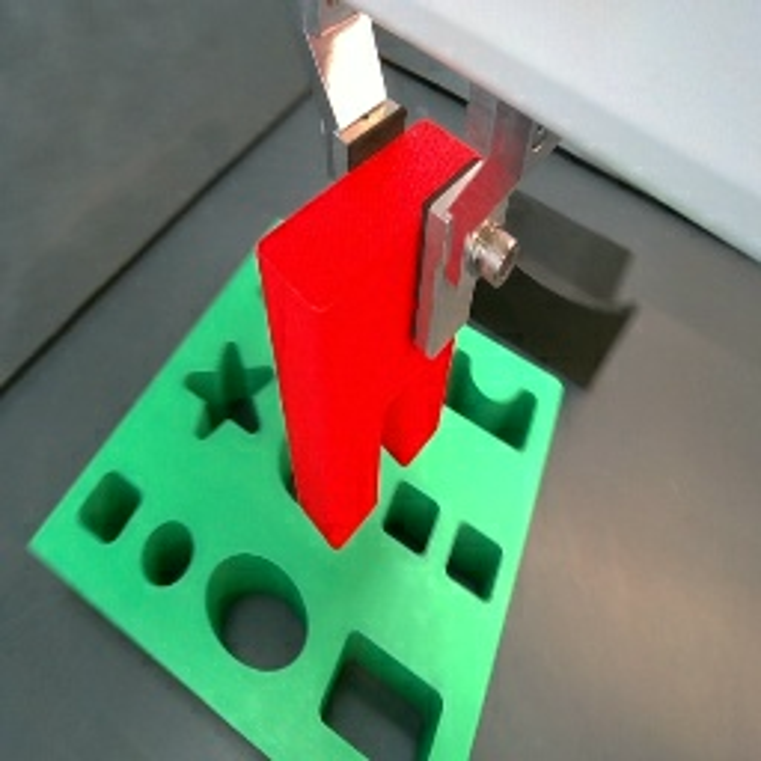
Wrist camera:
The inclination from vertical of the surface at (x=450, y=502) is 89 degrees.
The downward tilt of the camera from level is 54 degrees.
